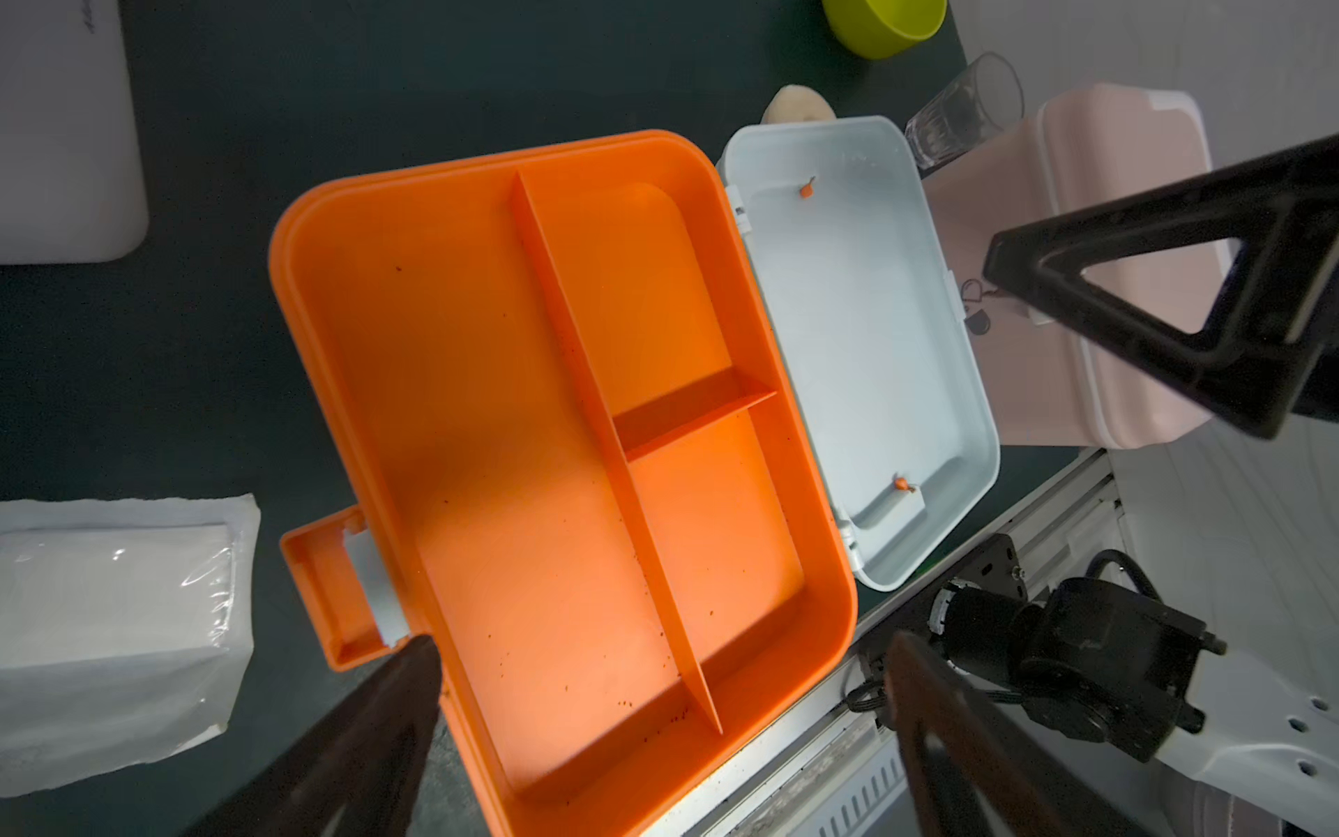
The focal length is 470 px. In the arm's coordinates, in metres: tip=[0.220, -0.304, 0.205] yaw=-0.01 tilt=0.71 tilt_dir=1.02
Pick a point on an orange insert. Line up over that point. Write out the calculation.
Orange insert: pixel (523, 309)
Spot straight below the gripper: (570, 581)
Error right in the picture ~ -0.020 m
Error up in the picture ~ 0.093 m
Picture right, in the arm's axes = (cos(yaw), sin(yaw)) = (cos(-0.01), sin(-0.01)) = (1.000, -0.010)
Picture up, in the arm's axes = (-sin(yaw), cos(yaw)) = (0.010, 1.000)
Move = error right * picture right + error up * picture up = -0.020 * (1.000, -0.010) + 0.093 * (0.010, 1.000) = (-0.019, 0.093) m
Target = tip + move = (0.220, -0.304) + (-0.019, 0.093) = (0.201, -0.211) m
Length of the move = sqrt((-0.019)**2 + 0.093**2) = 0.095 m
Lined up already (within 0.02 m)? 0.095 >= 0.02, so no
